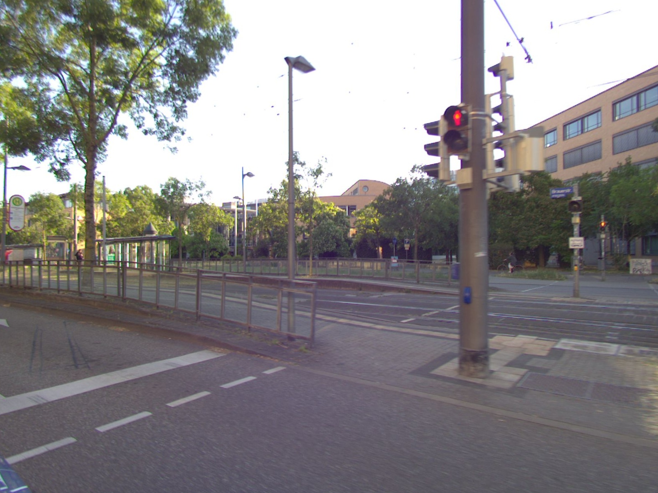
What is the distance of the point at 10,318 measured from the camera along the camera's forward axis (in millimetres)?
10147

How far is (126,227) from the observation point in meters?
54.7

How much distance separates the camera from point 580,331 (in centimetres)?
758

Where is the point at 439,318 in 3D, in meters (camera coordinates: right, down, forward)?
(2.43, 1.55, 9.32)

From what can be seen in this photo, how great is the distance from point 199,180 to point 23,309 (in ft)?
56.9

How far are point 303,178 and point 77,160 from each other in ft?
33.3

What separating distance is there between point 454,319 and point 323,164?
13.5 metres

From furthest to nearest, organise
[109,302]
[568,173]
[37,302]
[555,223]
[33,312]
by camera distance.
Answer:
[568,173]
[555,223]
[37,302]
[33,312]
[109,302]

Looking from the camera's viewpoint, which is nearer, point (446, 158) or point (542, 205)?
point (446, 158)

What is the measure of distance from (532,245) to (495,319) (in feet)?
90.9

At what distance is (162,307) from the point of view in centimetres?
847

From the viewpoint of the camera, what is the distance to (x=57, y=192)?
1503 inches

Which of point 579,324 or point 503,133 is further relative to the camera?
point 579,324

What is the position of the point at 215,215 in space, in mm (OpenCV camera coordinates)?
(-12375, -3310, 44855)

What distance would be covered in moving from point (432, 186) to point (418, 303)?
785 inches

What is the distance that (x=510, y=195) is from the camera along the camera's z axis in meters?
35.5

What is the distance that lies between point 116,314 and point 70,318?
1309 mm

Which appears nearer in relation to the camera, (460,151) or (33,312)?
(460,151)

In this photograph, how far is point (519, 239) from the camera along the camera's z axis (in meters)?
34.1

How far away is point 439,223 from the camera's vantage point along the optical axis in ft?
94.1

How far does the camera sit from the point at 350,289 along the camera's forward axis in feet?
55.3

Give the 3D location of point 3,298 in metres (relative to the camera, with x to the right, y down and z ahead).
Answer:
(-11.26, 1.75, 13.98)

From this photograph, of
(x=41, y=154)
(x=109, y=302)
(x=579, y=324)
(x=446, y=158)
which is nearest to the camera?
(x=446, y=158)
